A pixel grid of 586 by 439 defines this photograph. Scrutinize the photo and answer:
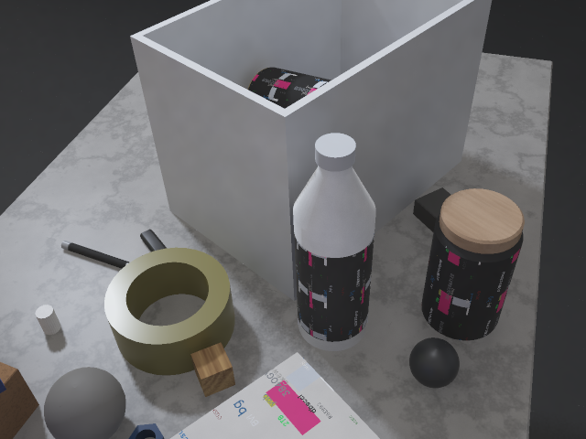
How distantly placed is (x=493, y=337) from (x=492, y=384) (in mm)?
51

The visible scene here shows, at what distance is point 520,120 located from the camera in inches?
33.04

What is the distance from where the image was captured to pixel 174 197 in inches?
27.66

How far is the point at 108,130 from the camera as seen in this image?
2.803ft

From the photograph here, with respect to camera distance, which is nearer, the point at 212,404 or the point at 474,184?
the point at 212,404

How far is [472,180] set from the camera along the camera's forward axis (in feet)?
2.471

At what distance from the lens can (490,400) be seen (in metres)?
0.542

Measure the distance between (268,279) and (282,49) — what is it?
27.4 cm

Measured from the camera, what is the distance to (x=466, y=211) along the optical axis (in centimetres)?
52.2

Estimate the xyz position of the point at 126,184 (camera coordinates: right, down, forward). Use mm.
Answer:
(-203, -43, 770)

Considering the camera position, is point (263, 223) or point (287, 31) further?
point (287, 31)

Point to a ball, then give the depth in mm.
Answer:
(84,405), 485 mm

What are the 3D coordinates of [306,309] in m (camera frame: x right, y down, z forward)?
(0.012, 0.080, 0.559)

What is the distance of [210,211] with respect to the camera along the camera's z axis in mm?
657

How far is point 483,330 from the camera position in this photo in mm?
574

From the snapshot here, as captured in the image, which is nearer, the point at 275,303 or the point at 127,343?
the point at 127,343

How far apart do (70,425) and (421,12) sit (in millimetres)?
543

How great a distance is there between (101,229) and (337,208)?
34.8 cm
